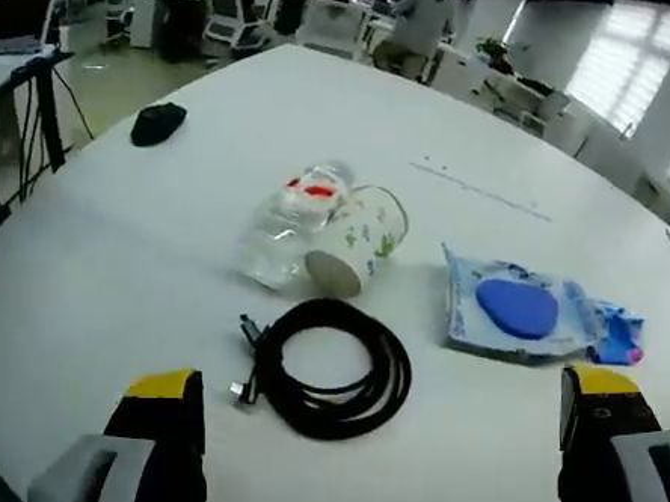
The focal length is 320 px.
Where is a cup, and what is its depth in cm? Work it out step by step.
Position in the image: (365, 228)
Endpoints: (320, 286), (393, 195)
Size in pixels = sqrt((393 - 320)^2 + (286 - 195)^2) = 117 px
Actual size ≈ 9.9 cm
Depth = focal length * actual size / size in pixels = 320 * 9.9 / 117 = 27.1 cm
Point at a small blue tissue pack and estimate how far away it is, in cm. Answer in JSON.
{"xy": [513, 314], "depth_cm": 30.7}
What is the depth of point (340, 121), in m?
0.537
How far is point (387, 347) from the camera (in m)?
0.241
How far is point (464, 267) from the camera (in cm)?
33.7
